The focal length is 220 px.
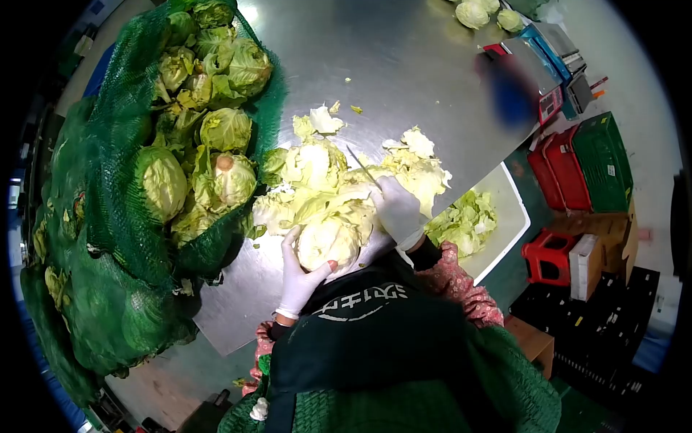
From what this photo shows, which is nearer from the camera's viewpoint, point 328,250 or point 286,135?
point 328,250

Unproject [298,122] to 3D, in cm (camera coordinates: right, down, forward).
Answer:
(-10.9, -21.7, 47.4)

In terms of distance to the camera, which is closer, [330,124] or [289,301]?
[289,301]

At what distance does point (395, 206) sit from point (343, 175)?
0.466ft

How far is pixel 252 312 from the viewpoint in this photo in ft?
1.58

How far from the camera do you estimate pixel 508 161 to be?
4.269ft

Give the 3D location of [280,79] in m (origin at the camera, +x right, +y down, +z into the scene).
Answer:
(-0.156, -0.324, 0.436)

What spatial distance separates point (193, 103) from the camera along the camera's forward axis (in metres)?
0.35

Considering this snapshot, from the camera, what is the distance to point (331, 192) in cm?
43.2

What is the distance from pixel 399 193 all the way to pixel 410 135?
20.6cm

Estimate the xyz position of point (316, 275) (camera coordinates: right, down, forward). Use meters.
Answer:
(-0.049, 0.097, 0.356)

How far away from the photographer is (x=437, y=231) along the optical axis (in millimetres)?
860

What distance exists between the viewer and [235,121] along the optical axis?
385 mm

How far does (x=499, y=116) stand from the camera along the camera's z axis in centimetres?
48.2

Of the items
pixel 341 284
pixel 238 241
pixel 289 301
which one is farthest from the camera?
pixel 238 241

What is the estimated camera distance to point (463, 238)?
0.81 metres

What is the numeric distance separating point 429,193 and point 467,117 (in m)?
0.26

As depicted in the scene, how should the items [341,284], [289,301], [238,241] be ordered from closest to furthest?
[289,301] < [341,284] < [238,241]

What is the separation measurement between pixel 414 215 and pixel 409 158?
13.3 cm

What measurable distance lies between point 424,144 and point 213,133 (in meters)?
0.46

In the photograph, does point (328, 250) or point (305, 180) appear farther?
point (305, 180)

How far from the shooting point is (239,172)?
0.38m

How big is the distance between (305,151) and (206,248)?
11.25 inches
